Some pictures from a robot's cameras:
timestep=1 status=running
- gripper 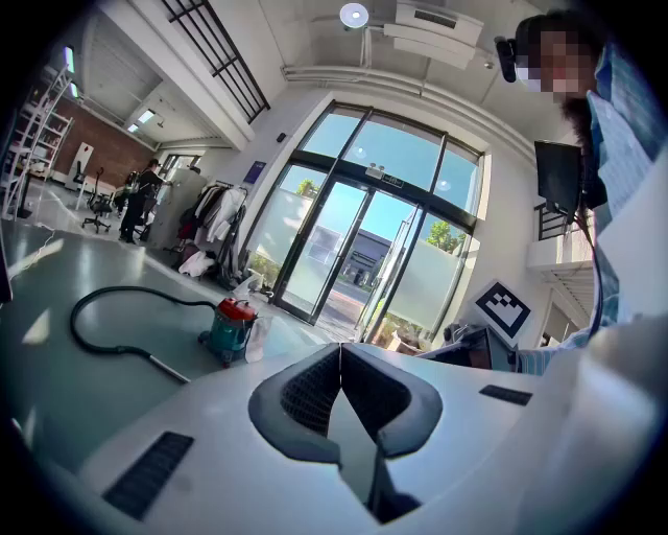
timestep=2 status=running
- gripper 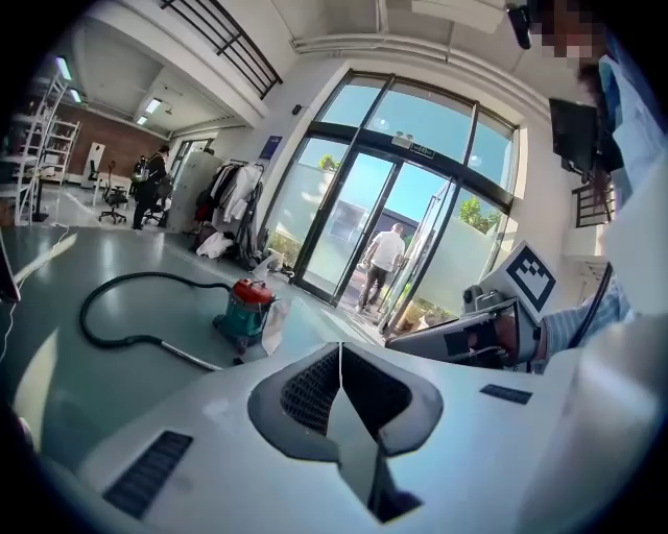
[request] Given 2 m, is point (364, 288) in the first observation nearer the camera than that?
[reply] No
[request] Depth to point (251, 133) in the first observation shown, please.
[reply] Roughly 2.43 m
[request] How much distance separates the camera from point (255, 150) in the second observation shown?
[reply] Roughly 2.20 m
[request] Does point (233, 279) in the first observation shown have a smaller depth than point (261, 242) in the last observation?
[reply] Yes
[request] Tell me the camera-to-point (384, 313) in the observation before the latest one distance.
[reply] Roughly 2.22 m
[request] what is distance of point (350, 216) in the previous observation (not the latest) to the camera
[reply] Roughly 2.47 m
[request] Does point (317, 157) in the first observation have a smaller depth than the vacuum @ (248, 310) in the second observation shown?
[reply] No
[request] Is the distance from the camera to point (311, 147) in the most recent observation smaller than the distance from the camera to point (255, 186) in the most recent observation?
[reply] No
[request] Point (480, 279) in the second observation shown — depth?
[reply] Roughly 1.81 m
